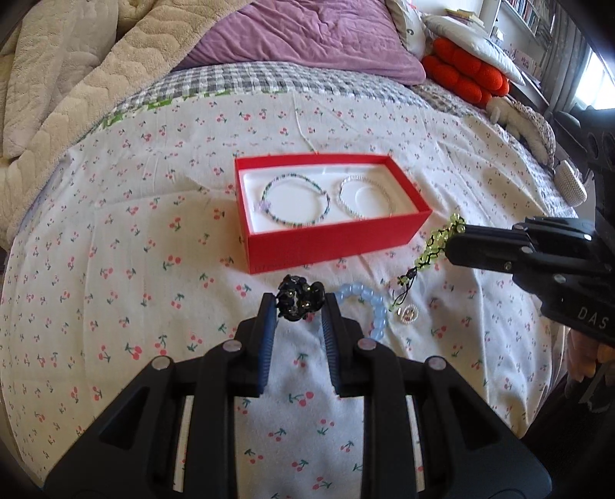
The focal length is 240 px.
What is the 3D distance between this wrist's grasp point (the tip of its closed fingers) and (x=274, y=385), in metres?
0.077

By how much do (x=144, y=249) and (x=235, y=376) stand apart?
7.25 inches

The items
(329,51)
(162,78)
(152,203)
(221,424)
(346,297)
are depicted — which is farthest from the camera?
(329,51)

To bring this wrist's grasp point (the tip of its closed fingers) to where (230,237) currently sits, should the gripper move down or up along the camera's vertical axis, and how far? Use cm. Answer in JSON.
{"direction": "up", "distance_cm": 3.9}

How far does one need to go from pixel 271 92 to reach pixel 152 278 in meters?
0.328

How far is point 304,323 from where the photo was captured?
187mm

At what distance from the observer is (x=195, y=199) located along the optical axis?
0.762 ft

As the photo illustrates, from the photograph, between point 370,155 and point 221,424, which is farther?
point 370,155

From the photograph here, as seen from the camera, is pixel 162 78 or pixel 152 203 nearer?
pixel 152 203

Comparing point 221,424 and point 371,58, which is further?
point 371,58

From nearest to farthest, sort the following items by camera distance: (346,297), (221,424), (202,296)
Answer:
(221,424), (202,296), (346,297)

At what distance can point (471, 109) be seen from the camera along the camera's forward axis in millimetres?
545

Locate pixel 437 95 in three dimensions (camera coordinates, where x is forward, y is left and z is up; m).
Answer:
(0.547, -0.449, 0.469)

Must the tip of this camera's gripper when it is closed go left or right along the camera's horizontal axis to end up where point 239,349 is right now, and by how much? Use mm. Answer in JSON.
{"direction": "left", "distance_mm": 20}

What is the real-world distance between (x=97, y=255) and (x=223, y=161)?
184mm

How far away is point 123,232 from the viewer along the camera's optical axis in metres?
0.202

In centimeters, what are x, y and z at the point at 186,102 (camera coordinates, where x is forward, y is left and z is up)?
(29.1, 17.2, 21.6)

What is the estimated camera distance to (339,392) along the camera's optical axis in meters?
0.067

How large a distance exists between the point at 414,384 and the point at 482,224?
35.1cm

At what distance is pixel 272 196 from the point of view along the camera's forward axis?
209 millimetres

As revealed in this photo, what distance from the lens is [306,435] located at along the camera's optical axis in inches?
5.12

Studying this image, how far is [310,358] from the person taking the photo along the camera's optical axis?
170 mm

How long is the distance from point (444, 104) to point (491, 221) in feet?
1.488

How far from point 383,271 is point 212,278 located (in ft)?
0.522

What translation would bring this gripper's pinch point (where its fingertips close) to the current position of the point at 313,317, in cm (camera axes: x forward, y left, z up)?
(6.0, -1.3, -2.9)

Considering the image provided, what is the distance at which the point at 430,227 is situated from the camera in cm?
26.7

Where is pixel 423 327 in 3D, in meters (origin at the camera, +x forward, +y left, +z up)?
(0.196, -0.123, -0.084)
